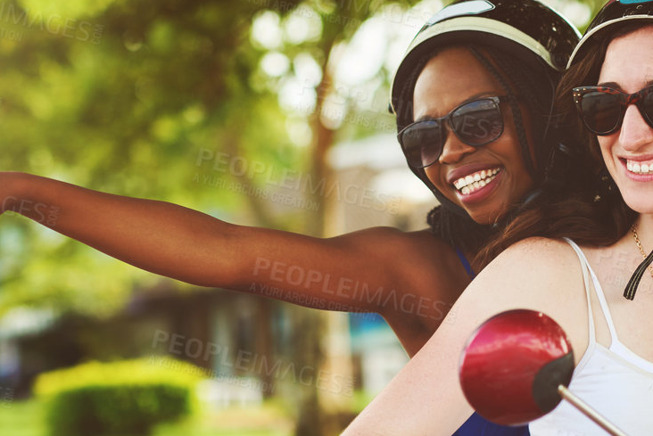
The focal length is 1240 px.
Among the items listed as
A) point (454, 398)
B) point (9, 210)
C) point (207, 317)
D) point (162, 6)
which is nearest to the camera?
point (454, 398)

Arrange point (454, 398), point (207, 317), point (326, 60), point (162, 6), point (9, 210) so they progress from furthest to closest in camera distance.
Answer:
1. point (207, 317)
2. point (326, 60)
3. point (162, 6)
4. point (9, 210)
5. point (454, 398)

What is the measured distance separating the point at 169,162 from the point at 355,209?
15.0 metres

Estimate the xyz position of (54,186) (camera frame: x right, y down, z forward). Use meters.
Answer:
(-0.49, -0.06, 2.25)

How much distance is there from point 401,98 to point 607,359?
0.92 metres

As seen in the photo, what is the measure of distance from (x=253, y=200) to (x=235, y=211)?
652 cm

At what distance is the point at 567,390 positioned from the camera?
145 centimetres

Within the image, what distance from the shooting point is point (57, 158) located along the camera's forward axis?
1222cm

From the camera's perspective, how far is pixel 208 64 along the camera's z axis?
301 inches

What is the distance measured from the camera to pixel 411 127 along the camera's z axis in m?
2.50

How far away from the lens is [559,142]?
91.9 inches

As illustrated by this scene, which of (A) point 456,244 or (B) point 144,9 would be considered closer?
(A) point 456,244

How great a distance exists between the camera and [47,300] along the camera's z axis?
29.9m

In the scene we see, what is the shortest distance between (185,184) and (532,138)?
12.2 metres

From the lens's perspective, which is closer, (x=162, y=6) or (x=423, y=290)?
(x=423, y=290)

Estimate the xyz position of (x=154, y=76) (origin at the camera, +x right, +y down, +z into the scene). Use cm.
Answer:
(-116, -96, 837)

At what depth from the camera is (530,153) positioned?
2460 mm

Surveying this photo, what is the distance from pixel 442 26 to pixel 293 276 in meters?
0.58

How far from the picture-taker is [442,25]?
2476 mm

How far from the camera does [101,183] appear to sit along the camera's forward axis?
13065 mm

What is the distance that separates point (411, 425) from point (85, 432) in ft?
59.9

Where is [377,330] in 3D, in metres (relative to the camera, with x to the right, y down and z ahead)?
(1.47, 3.22, 35.73)

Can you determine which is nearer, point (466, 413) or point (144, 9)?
point (466, 413)
